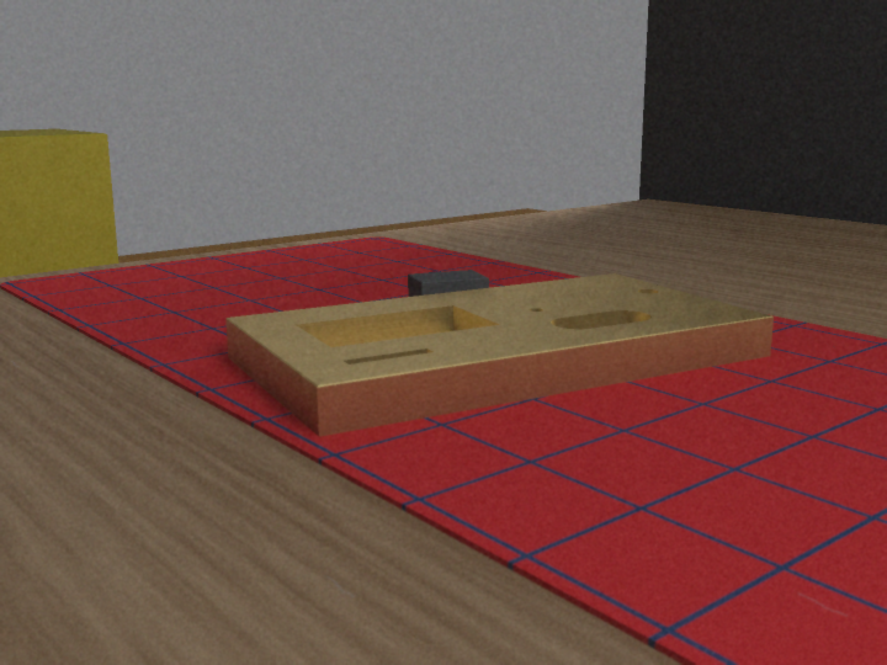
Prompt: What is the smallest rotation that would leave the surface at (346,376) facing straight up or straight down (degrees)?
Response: 2 degrees

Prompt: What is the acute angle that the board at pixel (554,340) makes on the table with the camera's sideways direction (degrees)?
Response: 28 degrees

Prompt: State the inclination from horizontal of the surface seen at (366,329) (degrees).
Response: 90 degrees

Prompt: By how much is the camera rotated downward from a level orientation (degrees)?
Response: 14 degrees

